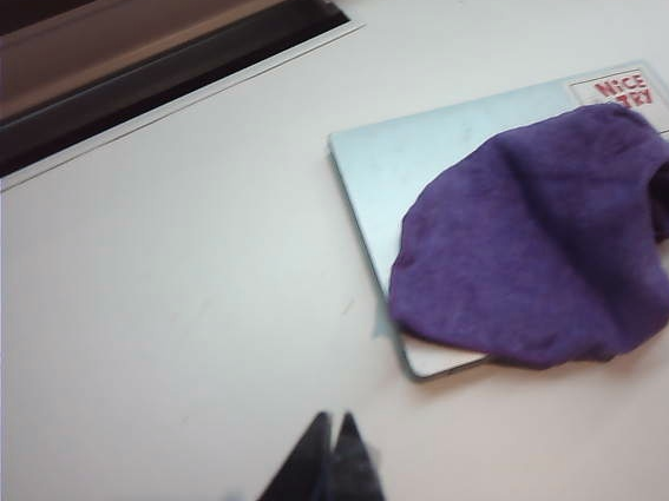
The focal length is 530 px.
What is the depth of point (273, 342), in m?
0.397
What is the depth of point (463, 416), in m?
0.373
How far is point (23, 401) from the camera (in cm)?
37.2
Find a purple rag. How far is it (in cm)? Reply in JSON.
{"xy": [528, 264], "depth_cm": 40.5}
